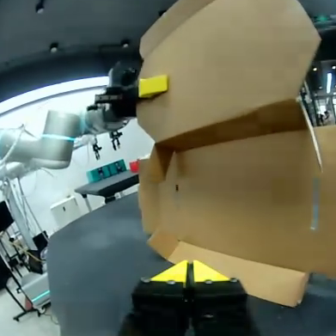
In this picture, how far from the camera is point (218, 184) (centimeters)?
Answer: 21.7 centimeters
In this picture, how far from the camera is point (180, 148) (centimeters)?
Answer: 26.7 centimeters
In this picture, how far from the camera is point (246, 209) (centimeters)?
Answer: 18.3 centimeters
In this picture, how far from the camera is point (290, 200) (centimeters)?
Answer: 14.1 centimeters
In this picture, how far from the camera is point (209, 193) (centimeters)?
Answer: 22.9 centimeters
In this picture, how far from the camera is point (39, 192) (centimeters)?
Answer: 231.8 centimeters
